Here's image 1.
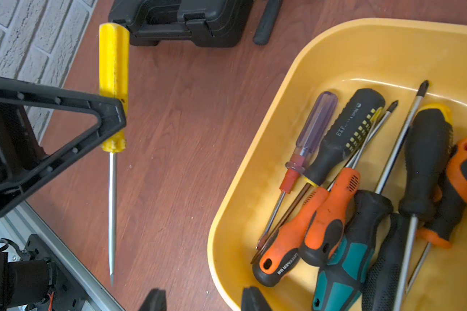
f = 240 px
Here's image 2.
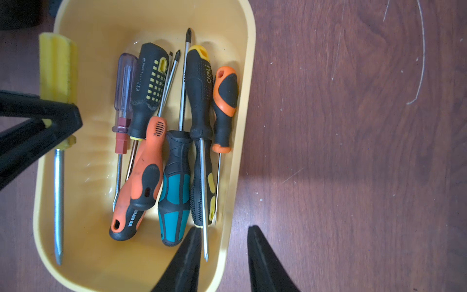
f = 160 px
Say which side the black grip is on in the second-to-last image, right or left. Right.
